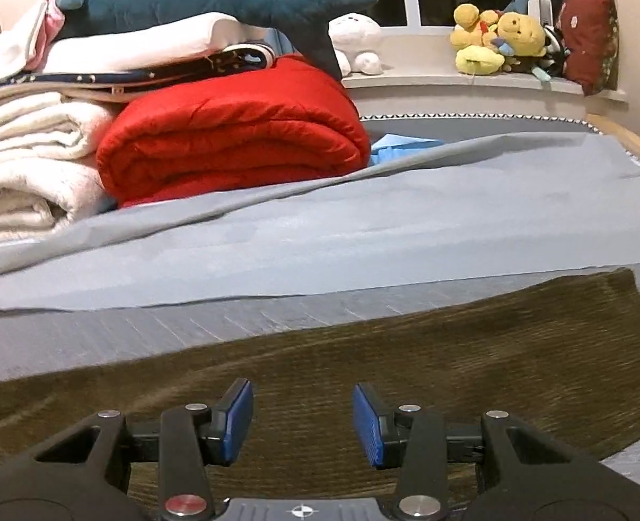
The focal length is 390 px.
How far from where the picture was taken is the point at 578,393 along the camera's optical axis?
312 millimetres

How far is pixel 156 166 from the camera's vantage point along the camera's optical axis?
2.472 ft

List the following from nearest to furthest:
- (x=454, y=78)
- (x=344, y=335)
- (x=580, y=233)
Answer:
1. (x=344, y=335)
2. (x=580, y=233)
3. (x=454, y=78)

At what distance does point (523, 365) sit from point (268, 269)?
36.4cm

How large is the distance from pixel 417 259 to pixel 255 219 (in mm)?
298

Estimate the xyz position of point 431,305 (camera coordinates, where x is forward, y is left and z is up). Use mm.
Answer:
(462, -134, -53)

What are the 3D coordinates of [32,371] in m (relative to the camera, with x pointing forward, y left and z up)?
(0.447, 0.417, -0.152)

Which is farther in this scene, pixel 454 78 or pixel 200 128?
pixel 454 78

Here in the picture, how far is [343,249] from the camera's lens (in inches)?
22.71

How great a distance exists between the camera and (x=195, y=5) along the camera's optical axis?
0.762m

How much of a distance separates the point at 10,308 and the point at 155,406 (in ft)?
1.554

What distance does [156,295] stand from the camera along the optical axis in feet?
1.822

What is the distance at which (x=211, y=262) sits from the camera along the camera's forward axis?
60.1 centimetres

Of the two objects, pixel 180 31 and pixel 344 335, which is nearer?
pixel 344 335

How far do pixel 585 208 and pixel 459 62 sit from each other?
726 millimetres

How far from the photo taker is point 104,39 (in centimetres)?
74.6

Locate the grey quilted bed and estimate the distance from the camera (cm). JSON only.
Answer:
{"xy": [42, 333], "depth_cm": 51.7}

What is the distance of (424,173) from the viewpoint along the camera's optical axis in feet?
2.446
